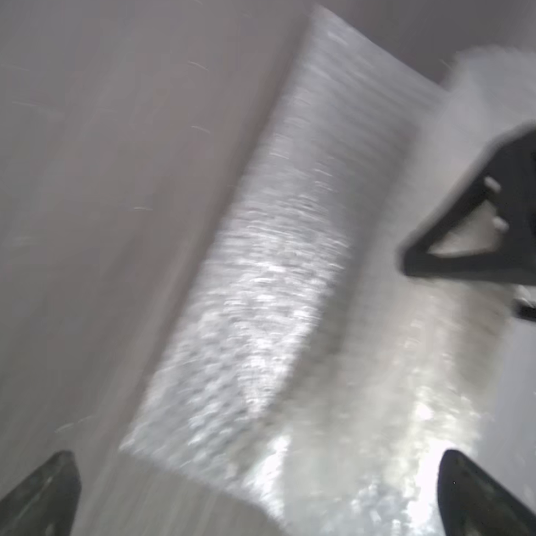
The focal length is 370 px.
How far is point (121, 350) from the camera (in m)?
0.234
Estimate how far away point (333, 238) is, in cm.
25.5
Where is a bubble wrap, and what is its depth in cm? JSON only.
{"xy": [323, 379], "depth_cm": 24.3}
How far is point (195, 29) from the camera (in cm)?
26.8
